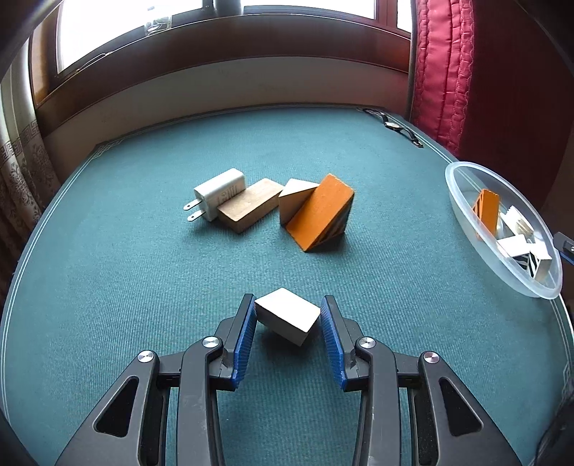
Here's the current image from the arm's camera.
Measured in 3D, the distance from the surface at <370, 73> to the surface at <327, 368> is sixty-one centimetres.
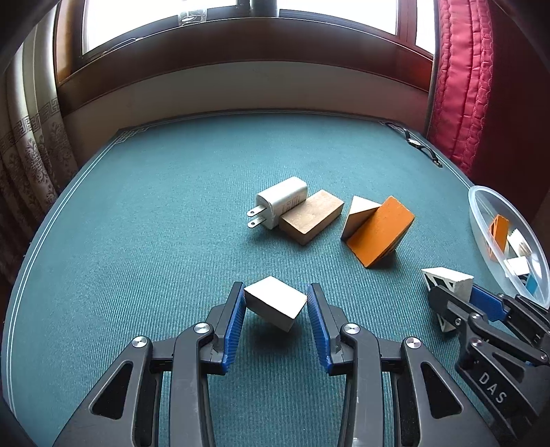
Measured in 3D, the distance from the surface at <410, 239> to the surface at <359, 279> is eight centimetres.
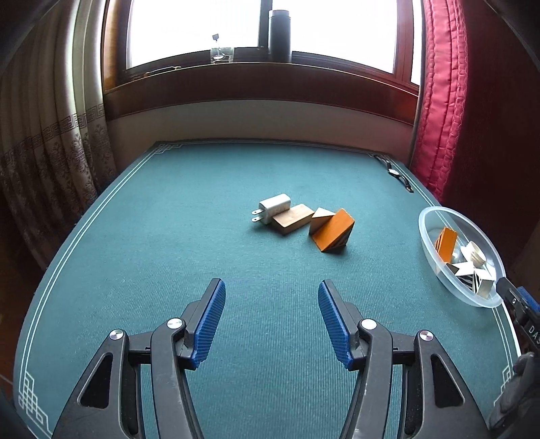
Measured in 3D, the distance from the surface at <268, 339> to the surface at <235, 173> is thirty-two centimetres.
